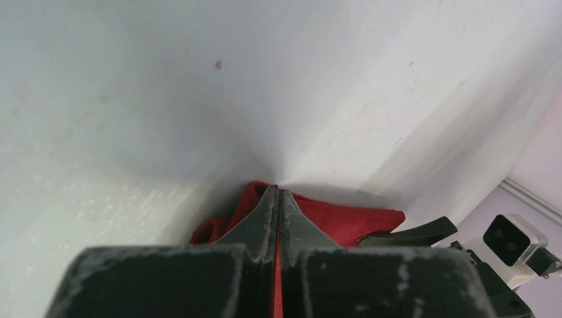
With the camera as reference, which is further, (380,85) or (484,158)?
(484,158)

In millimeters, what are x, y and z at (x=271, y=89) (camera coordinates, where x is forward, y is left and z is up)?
(112, 4, 28)

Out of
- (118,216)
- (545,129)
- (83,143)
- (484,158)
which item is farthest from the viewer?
(545,129)

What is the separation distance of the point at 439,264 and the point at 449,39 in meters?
0.18

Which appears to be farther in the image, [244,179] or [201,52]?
[244,179]

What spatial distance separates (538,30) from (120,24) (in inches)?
12.46

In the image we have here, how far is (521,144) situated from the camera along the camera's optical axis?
596 millimetres

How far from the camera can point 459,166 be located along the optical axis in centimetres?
38.4

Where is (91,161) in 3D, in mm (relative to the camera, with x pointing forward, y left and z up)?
(88, 59, -1)

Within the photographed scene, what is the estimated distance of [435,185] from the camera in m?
0.37

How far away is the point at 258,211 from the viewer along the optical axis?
0.11 m

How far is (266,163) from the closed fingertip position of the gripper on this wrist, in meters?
0.02

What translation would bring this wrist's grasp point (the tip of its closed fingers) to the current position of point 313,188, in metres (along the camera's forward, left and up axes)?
(0.032, -0.022, 0.000)

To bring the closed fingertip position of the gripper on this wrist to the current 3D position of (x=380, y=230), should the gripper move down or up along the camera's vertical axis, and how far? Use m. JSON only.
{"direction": "down", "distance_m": 0.058}

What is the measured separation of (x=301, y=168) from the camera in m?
0.16

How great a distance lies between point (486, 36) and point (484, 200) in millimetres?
868

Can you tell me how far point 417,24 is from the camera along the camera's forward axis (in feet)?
0.46

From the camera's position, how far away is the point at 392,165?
237 mm

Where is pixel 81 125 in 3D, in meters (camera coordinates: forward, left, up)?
(0.080, 0.057, 0.010)

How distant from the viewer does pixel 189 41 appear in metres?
0.08

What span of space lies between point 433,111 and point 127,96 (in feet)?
0.69

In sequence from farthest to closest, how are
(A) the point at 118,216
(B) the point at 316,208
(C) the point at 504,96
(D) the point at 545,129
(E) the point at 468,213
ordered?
(E) the point at 468,213 > (D) the point at 545,129 > (C) the point at 504,96 > (B) the point at 316,208 > (A) the point at 118,216

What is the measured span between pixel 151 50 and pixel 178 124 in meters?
0.03

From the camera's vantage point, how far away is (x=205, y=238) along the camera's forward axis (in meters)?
0.14

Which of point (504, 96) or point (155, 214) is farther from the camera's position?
point (504, 96)

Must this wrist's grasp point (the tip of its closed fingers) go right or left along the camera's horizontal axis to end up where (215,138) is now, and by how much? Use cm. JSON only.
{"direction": "left", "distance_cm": 2.5}

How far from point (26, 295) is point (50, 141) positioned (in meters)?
0.07
